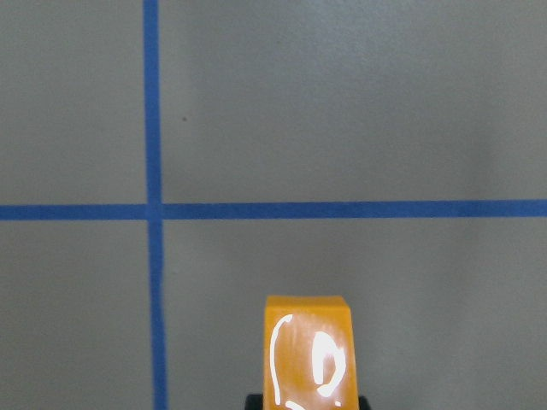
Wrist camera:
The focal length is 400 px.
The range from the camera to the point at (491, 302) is 0.23 metres.
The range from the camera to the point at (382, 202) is 0.23 metres.
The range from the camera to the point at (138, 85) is 0.25 metres.
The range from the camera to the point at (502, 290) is 0.23 metres.
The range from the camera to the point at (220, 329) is 0.25 metres.
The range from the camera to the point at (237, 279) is 0.24 metres.
